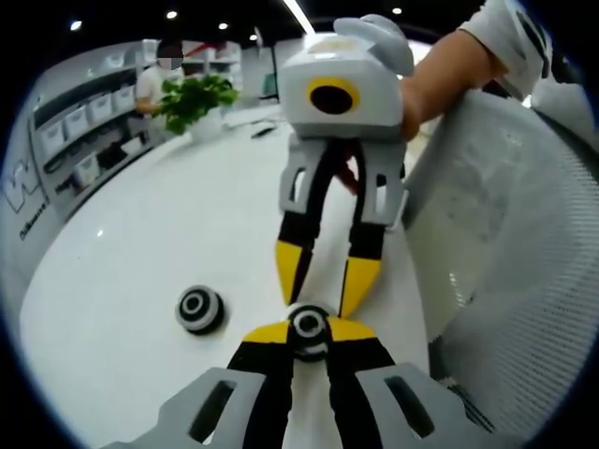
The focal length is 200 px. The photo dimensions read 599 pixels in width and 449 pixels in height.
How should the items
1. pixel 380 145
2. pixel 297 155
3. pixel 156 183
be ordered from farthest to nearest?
1. pixel 156 183
2. pixel 297 155
3. pixel 380 145

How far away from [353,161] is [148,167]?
0.729 m

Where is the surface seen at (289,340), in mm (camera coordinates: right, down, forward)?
(-8, 55, 88)

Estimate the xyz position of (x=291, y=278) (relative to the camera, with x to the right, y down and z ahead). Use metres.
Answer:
(-0.009, 0.034, 0.135)

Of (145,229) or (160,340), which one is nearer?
(160,340)

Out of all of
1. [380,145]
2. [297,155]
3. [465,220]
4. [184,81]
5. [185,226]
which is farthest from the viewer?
[184,81]

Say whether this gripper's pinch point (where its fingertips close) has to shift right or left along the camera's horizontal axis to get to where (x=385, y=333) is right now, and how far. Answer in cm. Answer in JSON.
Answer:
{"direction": "right", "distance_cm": 5.6}

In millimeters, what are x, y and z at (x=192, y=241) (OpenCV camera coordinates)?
(-140, 15, 219)

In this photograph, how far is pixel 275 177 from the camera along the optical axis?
327 millimetres

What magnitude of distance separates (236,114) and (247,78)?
2968mm

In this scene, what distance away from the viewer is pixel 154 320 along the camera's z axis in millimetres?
137

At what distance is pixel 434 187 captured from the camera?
21.1 centimetres

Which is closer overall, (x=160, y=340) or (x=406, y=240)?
(x=160, y=340)

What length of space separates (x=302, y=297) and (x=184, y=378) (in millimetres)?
123

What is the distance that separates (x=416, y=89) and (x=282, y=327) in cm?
23.9

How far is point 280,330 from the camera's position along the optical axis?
0.096 metres

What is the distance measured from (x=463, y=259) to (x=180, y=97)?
855 millimetres

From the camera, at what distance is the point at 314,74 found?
0.077 m

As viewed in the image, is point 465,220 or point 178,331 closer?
point 178,331

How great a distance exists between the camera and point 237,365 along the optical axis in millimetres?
65

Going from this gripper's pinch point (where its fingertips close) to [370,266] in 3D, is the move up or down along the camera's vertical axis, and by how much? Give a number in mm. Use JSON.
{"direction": "up", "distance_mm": 36}

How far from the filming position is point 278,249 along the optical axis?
5.44 inches

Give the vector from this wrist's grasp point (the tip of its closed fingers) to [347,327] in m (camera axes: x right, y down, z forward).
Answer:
(0.019, -0.008, -0.023)

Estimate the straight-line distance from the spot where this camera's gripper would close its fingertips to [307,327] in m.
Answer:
0.009

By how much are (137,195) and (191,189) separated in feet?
0.727

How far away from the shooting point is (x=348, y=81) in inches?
2.99

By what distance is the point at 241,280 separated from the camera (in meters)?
0.174
